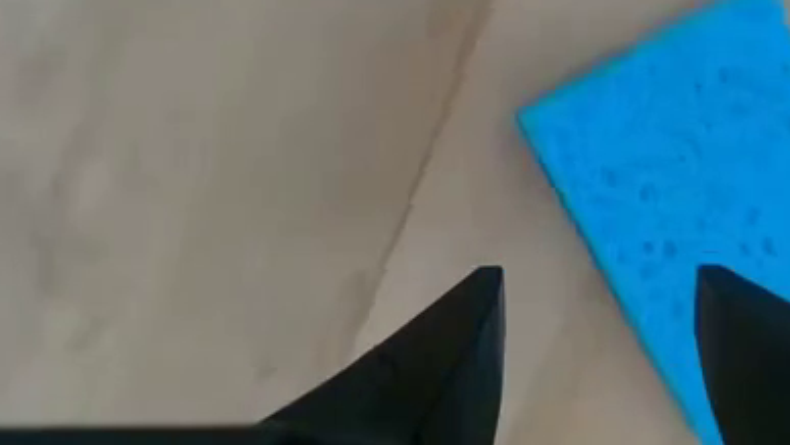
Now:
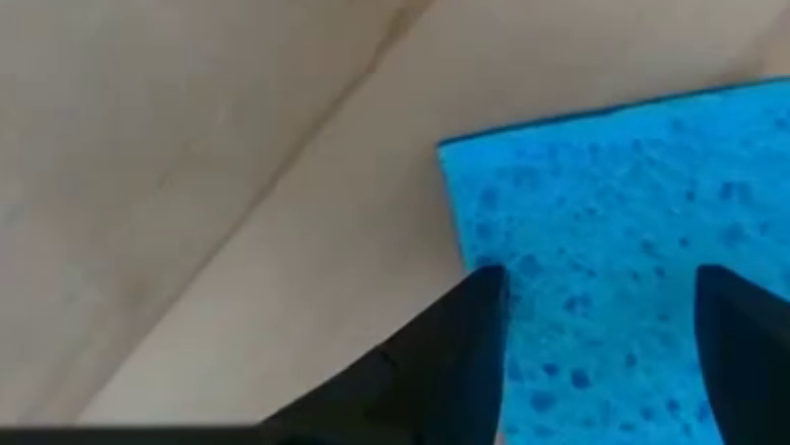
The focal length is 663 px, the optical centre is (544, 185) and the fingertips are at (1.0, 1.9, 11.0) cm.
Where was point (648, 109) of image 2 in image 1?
[652, 41]
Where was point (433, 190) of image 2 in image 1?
[524, 146]
